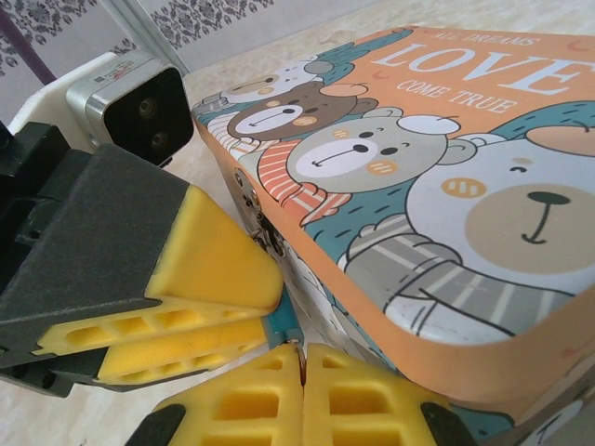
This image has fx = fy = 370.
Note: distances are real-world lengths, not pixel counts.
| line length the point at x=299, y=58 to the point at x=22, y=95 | 44.2 cm. |
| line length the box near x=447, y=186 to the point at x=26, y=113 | 14.2 cm. |
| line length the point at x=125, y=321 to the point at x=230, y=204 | 21.9 cm. |
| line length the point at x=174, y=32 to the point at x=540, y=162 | 74.4 cm. |
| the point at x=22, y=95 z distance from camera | 56.0 cm. |
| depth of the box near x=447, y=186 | 8.0 cm. |
